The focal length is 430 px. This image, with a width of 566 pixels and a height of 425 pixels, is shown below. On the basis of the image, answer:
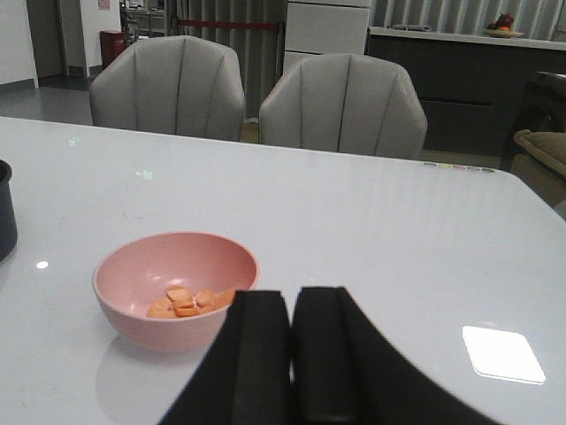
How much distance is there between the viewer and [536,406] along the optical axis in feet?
1.111

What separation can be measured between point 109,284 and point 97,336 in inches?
1.83

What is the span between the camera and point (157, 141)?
90.7 centimetres

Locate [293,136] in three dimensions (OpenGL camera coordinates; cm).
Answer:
(3.8, 19.6, -130.1)

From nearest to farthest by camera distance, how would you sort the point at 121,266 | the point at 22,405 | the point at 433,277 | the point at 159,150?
the point at 22,405
the point at 121,266
the point at 433,277
the point at 159,150

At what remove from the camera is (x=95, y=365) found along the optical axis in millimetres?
345

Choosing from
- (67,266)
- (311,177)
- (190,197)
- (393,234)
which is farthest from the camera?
(311,177)

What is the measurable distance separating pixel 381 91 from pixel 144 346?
3.637 ft

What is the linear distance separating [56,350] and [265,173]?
1.565ft

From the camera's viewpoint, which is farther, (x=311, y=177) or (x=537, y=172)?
(x=537, y=172)

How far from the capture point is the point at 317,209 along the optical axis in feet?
2.121

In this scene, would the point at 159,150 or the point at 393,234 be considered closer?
the point at 393,234

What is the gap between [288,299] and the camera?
439 millimetres

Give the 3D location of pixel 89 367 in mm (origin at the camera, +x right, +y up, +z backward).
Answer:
(-148, -128, -341)

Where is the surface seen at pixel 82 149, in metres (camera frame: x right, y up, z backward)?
(-0.373, 0.100, -0.827)

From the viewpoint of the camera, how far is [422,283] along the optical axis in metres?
0.484

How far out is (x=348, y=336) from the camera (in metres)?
0.091

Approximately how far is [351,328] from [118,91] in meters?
1.396

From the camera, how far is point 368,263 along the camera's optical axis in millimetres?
516

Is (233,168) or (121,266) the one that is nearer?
(121,266)

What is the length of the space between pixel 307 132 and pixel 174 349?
1060mm

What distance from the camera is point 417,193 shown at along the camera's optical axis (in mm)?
734

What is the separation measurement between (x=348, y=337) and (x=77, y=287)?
40.9 cm
